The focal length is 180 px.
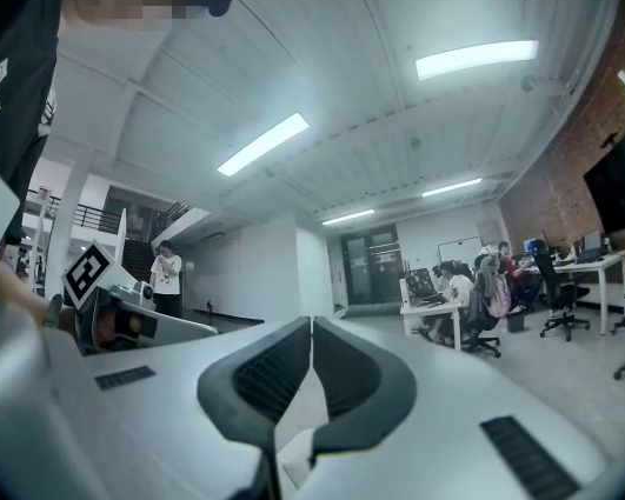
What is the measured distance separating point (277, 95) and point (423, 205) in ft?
12.466

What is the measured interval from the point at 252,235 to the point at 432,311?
391.7 centimetres

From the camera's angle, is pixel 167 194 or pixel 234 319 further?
pixel 234 319

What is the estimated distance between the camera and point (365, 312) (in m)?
4.665

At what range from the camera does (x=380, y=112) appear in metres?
1.519

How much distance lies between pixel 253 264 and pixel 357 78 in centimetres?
391.4

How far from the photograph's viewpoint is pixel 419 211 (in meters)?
4.030

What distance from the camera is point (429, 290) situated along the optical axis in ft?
4.937

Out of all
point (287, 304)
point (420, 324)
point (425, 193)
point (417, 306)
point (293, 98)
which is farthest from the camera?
point (287, 304)

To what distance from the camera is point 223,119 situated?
145.4cm

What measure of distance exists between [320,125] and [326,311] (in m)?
3.717

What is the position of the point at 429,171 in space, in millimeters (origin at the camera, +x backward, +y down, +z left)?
(-2641, -1376, -2092)

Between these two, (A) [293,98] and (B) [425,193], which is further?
(B) [425,193]

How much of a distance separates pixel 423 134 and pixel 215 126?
256.0 centimetres

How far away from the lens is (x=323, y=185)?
301.9cm

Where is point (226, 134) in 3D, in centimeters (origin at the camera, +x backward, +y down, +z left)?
(-166.8, -130.2, 99.3)

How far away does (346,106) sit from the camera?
146.3 cm

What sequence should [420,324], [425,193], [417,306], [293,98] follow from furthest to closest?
[425,193], [420,324], [417,306], [293,98]

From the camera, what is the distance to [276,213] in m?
3.938

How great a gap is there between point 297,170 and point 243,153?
935 mm

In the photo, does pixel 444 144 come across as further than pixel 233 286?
No

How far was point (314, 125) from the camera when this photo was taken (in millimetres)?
1696

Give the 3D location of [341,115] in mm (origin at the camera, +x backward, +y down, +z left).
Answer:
(-1580, -1430, -317)
